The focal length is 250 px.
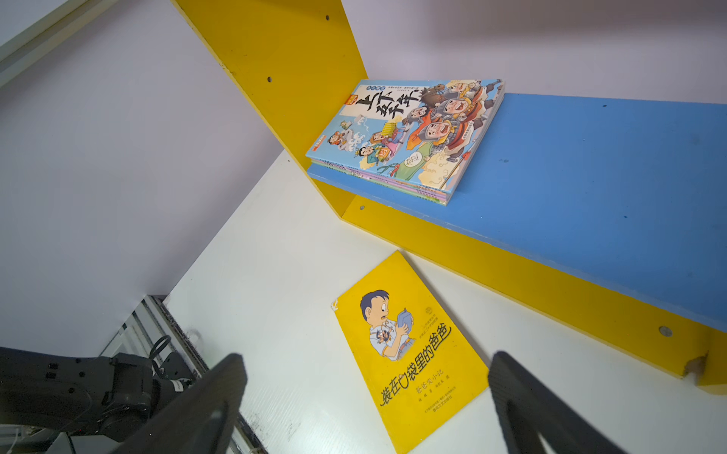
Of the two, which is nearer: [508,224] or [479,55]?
[508,224]

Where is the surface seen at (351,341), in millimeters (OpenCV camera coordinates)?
(-18, 169, 390)

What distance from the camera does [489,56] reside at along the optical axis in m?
0.50

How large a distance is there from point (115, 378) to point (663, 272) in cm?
61.2

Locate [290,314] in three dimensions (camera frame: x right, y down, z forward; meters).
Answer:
(-0.131, 0.154, 0.459)

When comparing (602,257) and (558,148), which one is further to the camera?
(558,148)

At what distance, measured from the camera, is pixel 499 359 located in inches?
3.46

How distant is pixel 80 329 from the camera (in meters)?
0.56

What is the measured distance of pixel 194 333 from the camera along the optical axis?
52.0 centimetres

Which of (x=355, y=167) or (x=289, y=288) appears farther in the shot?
(x=289, y=288)

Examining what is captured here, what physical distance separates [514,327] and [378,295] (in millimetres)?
189

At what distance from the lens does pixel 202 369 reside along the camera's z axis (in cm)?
47.0

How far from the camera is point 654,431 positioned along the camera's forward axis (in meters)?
0.25

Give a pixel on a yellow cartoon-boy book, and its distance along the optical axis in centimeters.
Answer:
(409, 354), 35.2 centimeters

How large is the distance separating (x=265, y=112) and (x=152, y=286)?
1.905 feet

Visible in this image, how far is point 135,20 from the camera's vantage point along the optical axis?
48.5cm

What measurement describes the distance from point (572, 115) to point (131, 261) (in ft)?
2.81

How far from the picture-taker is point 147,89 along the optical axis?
52.7 cm
